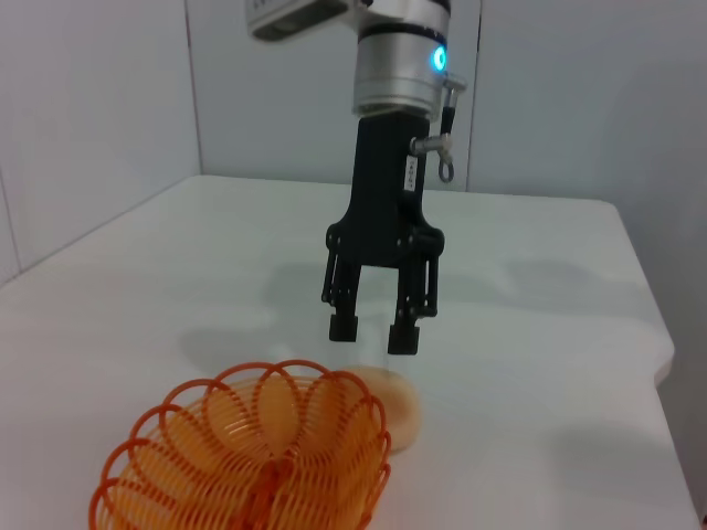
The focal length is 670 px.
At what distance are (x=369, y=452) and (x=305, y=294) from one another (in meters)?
0.26

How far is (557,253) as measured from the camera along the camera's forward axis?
27.97 inches

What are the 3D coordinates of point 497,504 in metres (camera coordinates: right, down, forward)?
(0.083, 0.130, 0.373)

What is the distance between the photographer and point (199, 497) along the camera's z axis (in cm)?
36.2

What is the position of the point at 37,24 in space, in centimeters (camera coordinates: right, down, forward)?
(-28.5, -22.5, 62.7)

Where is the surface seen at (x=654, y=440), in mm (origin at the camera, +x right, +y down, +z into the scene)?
(193, 108, 426)

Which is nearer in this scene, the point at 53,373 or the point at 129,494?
the point at 129,494

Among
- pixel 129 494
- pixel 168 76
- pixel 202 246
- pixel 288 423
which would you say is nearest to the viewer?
pixel 129 494

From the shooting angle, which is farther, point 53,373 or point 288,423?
point 53,373

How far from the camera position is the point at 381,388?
419 mm

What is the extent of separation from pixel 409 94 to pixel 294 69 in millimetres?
526

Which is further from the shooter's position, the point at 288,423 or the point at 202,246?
the point at 202,246

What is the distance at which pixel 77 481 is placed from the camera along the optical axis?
0.39 meters

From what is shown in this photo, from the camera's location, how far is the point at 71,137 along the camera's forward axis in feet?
2.27

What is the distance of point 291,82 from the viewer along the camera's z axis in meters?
0.89

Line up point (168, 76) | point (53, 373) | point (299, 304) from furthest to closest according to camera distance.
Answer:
point (168, 76) > point (299, 304) > point (53, 373)

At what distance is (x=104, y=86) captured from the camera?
736mm

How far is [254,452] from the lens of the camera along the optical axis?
0.40 m

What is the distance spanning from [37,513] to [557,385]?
0.34 meters

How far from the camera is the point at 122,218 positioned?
796mm

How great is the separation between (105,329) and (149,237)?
207 millimetres

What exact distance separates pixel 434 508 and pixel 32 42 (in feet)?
1.78

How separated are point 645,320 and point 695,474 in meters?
0.46
